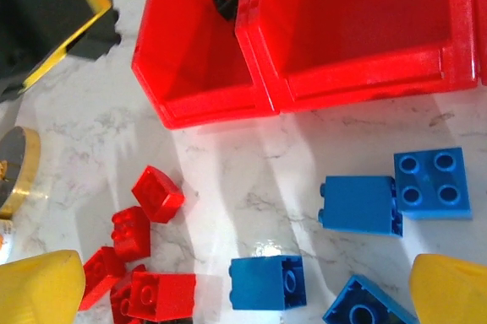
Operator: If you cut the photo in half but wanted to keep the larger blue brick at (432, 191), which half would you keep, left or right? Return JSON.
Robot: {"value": "right"}
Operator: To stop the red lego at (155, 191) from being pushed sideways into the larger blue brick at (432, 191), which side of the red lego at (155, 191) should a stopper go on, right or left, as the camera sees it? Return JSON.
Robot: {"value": "right"}
